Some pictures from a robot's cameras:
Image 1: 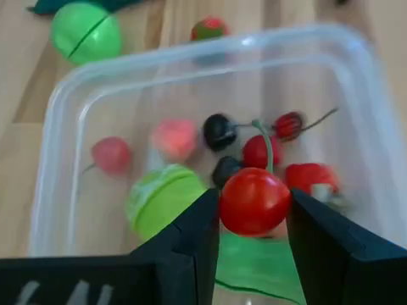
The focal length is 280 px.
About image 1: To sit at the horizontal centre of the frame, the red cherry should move right.
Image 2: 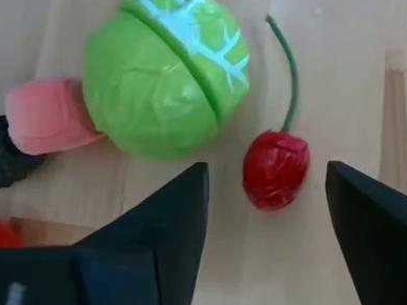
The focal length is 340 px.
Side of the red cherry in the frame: right.
